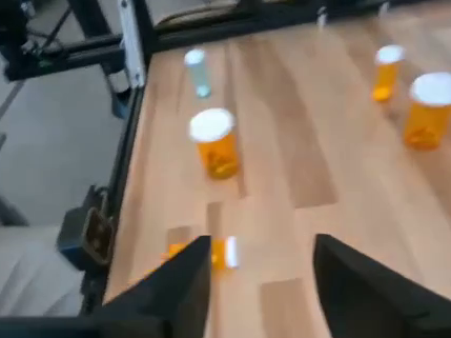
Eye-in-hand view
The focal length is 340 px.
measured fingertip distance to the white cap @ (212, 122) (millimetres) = 260
